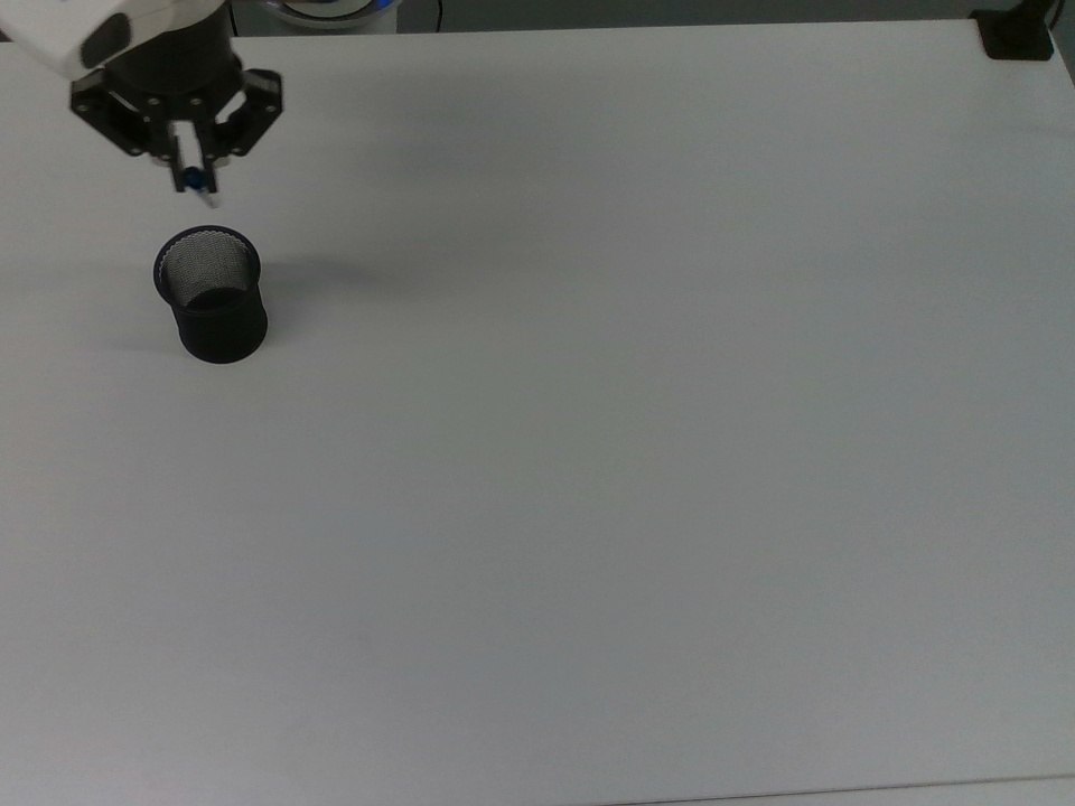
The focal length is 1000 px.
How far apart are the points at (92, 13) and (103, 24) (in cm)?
0.7
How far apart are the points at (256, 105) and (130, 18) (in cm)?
13.7
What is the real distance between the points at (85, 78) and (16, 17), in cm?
12.6
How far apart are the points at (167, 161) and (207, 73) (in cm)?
11.7
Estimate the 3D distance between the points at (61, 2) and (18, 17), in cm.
2.2
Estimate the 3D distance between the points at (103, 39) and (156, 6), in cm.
3.1
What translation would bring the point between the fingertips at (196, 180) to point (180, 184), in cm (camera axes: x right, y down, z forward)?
-0.8, 0.5, -1.2
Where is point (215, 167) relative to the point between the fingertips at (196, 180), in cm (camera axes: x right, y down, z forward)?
1.8, -0.4, -2.3
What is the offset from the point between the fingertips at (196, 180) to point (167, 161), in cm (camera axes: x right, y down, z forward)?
-1.3, -0.6, -3.1
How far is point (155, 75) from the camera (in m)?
0.56
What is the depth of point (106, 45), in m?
0.50
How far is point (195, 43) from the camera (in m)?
0.55
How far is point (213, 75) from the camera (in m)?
0.58
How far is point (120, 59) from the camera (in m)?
0.56
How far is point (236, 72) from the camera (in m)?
0.60
